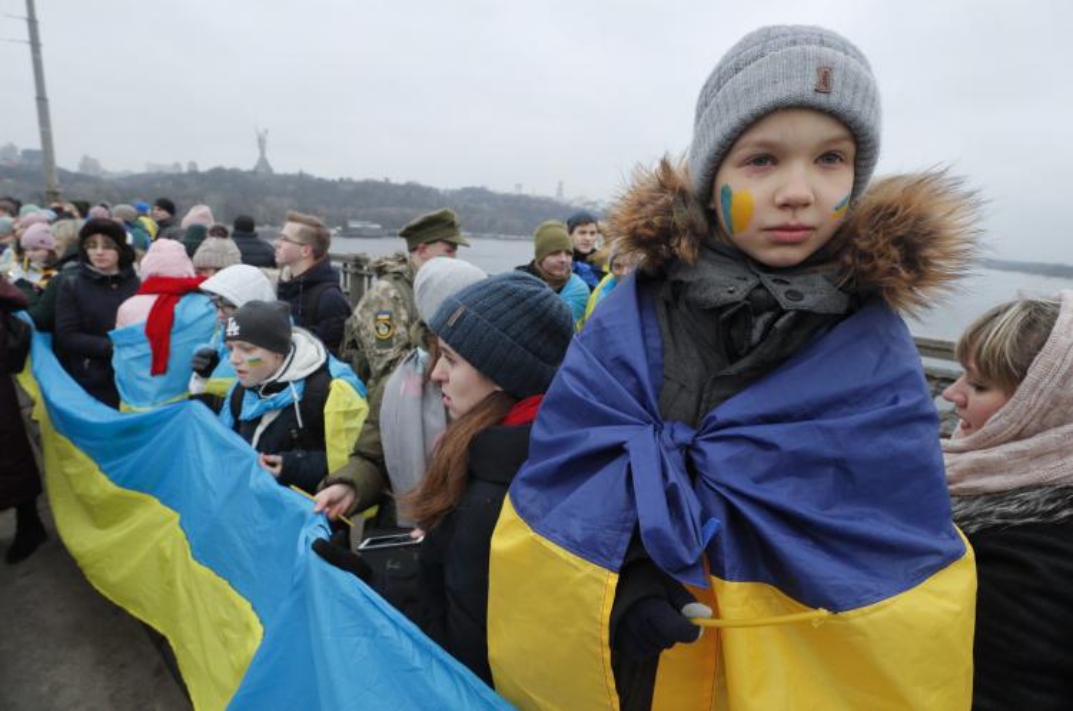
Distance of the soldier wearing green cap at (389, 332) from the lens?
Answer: The depth is 2.153 meters.
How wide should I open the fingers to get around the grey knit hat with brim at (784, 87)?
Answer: About 0.228 meters.
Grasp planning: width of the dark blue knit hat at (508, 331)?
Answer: 0.223 meters wide.
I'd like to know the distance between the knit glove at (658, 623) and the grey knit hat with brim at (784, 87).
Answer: It's about 0.639 meters.
